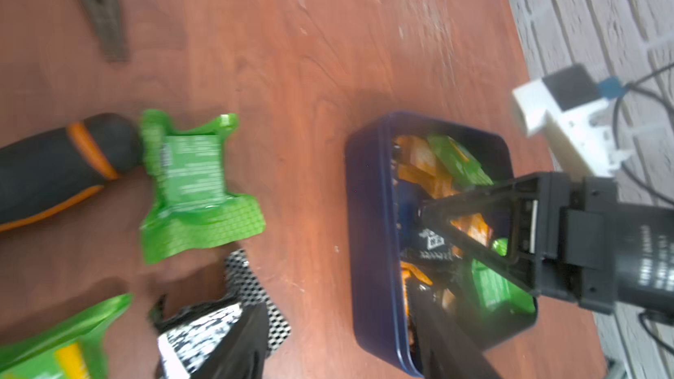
After swapping the positions of the black-and-orange screwdriver handle near (38, 176) and the green packet near (198, 216) in an editor, which side of the green packet near (198, 216) is the black-and-orange screwdriver handle near (38, 176) on, left or right?

right

Suppose the picture is shown in a mirror. Does the black-and-orange screwdriver handle near (38, 176) then appear on the left?

no

